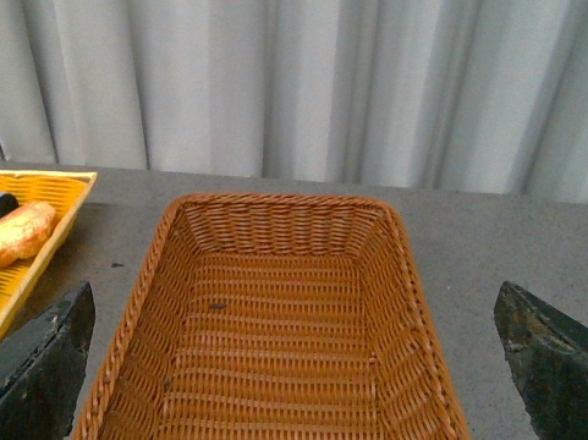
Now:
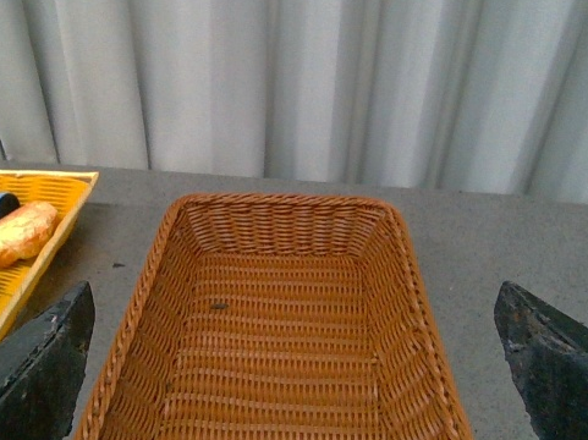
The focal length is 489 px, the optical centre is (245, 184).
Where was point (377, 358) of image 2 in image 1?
[375, 357]
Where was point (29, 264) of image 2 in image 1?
[28, 264]
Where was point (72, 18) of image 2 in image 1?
[71, 19]
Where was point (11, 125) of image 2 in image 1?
[10, 125]
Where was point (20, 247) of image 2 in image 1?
[18, 247]
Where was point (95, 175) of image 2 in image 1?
[94, 175]
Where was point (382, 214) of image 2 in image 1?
[379, 214]
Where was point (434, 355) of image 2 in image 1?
[432, 353]
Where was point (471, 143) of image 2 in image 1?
[468, 143]
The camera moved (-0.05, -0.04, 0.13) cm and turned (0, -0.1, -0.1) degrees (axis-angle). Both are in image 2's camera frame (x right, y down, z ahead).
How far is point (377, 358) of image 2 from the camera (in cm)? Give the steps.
Same point in image 1: (375, 357)
Lens distortion: small
Corrected for the turn = (375, 357) rotated by (0, 0.1, 0.1) degrees = (376, 357)
Disparity in x = 376 - 377 = -1 px, too small to triangulate
Depth by eye ≈ 41.0 cm
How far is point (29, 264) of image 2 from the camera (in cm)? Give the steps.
Same point in image 1: (28, 264)
Lens distortion: small
Corrected for the turn = (28, 264) rotated by (0, 0.1, 0.1) degrees = (29, 264)
Disparity in x = 29 - 29 = 0 px, too small to triangulate
Depth by eye ≈ 52.2 cm
